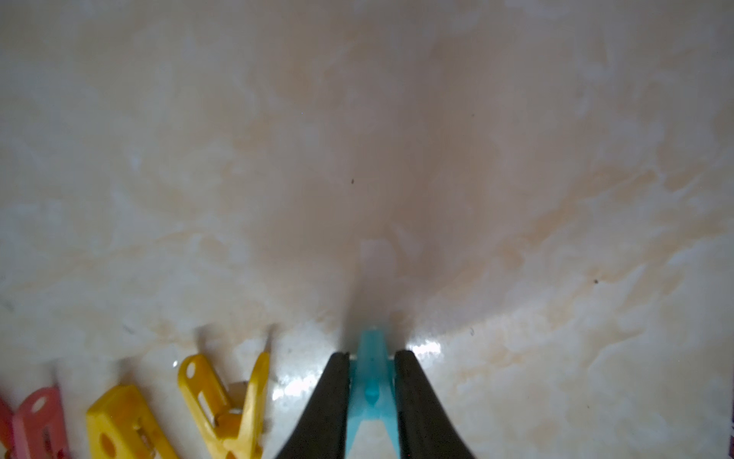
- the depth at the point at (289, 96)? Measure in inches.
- 3.1 inches.
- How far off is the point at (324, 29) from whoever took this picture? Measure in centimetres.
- 7.6 centimetres.
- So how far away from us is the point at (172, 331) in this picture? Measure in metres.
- 0.097 metres.
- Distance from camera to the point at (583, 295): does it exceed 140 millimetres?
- No.
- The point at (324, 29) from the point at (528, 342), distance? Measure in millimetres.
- 125 millimetres.
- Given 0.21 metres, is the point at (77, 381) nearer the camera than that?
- Yes.
